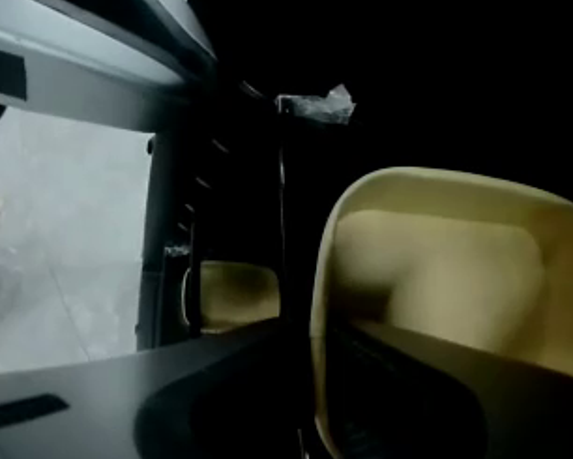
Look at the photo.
farther item, the point at x=87, y=74 vs the point at x=418, y=235	point at x=418, y=235
the point at x=411, y=270 distance from lens (m)	0.132
yellow container visible	True
